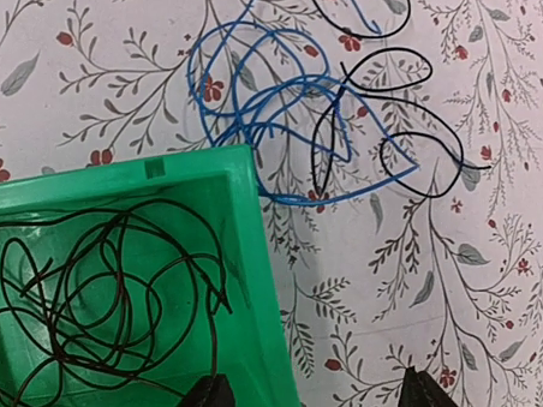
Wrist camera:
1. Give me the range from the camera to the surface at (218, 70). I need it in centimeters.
22.3 cm
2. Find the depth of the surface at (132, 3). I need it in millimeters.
210 mm
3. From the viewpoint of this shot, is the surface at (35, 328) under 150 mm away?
No
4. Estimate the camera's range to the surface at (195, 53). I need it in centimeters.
21.9 cm
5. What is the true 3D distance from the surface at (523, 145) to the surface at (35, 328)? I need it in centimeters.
35.8 cm
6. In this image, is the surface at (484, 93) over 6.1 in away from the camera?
Yes
